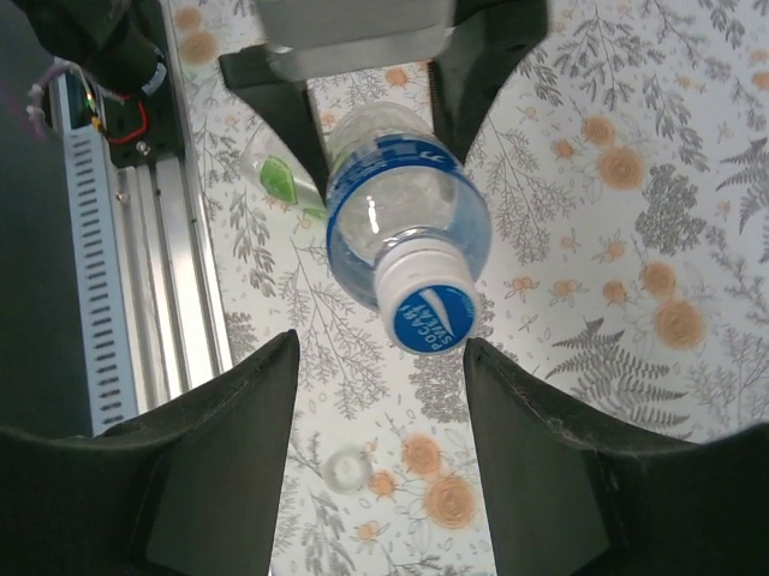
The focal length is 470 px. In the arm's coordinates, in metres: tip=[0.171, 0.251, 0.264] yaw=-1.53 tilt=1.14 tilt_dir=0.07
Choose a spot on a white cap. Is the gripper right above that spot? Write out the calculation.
White cap: at (428, 300)
Where the gripper would land: (381, 346)
Gap right in the picture ≈ 0.014 m
Gap up in the picture ≈ 0.010 m
Picture right, in the arm's axes = (cos(yaw), sin(yaw)) = (cos(-1.53), sin(-1.53)) = (0.041, -0.999)
Picture up, in the arm's axes = (-sin(yaw), cos(yaw)) = (0.999, 0.041)
Move = gap right · picture right + gap up · picture up = 0.014 · (0.041, -0.999) + 0.010 · (0.999, 0.041) = (0.011, -0.014) m
Goal = tip + move = (0.171, 0.251) + (0.011, -0.014) = (0.182, 0.237) m
Distance to move = √(0.011² + (-0.014)²) = 0.018 m
Lined up (within 0.02 m)? 0.018 < 0.02, so yes
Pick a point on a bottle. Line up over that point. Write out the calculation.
Bottle: at (410, 227)
Where the gripper would land: (381, 346)
Gap right in the picture ≈ 0.010 m
Gap up in the picture ≈ 0.040 m
Picture right, in the arm's axes = (cos(yaw), sin(yaw)) = (cos(-1.53), sin(-1.53)) = (0.041, -0.999)
Picture up, in the arm's axes = (-sin(yaw), cos(yaw)) = (0.999, 0.041)
Move = gap right · picture right + gap up · picture up = 0.010 · (0.041, -0.999) + 0.040 · (0.999, 0.041) = (0.040, -0.008) m
Goal = tip + move = (0.171, 0.251) + (0.040, -0.008) = (0.211, 0.243) m
Distance to move = √(0.040² + (-0.008)²) = 0.041 m
Lined up before the move (within 0.02 m)? 0.041 ≥ 0.02, so no
